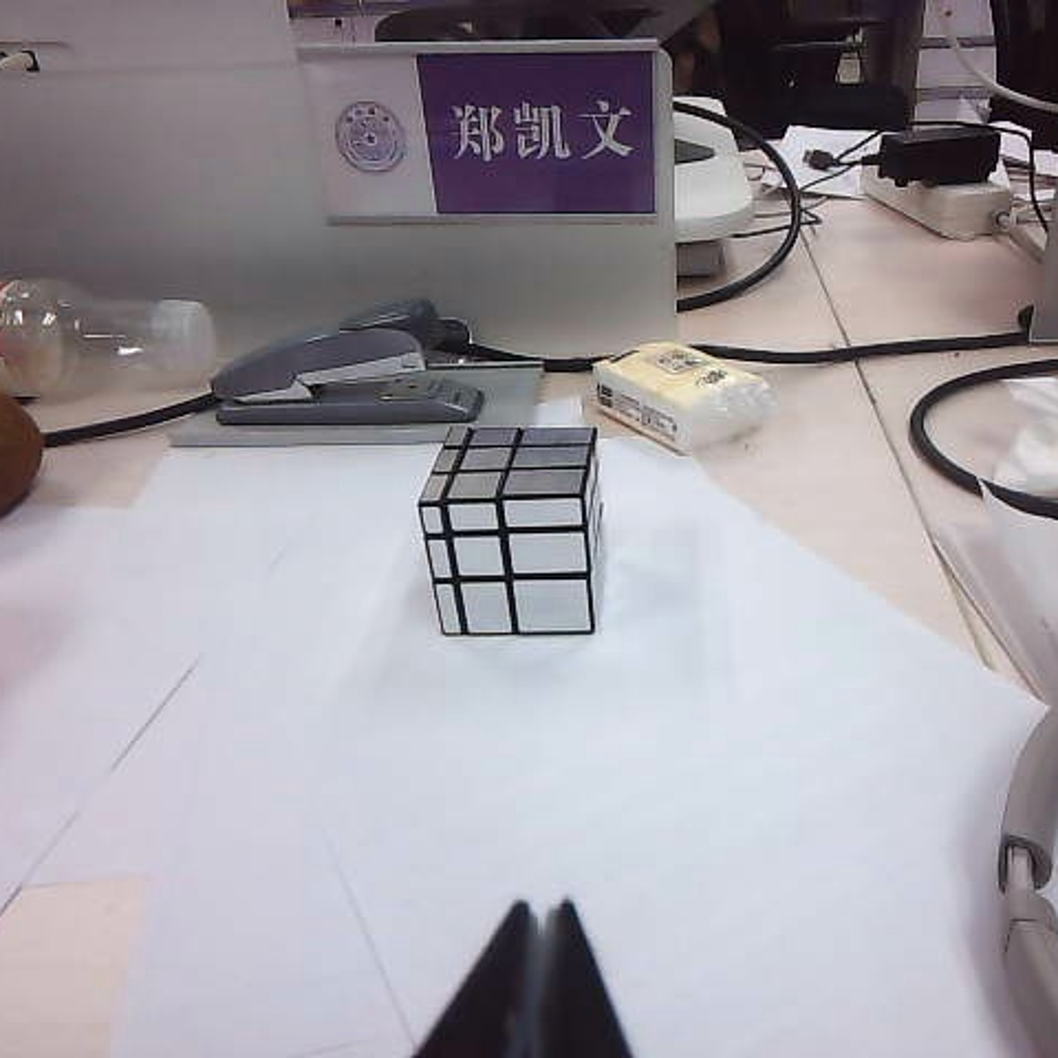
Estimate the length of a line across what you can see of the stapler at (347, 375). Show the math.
Physical size ≈ 5.2 cm
Endpoints: (345, 320), (349, 424)
Size in the image = sqrt((349 - 345)^2 + (424 - 320)^2) = 104 px
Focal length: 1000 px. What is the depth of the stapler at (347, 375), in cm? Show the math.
Distance = focal length * physical size / size in the image = 1000 * 5.2 / 104 = 50.0 cm
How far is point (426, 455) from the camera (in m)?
0.49
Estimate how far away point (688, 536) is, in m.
0.42
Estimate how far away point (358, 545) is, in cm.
42.4
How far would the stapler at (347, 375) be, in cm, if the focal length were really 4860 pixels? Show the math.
Distance = focal length * physical size / size in the image = 4860 * 5.2 / 104 = 243.0 cm
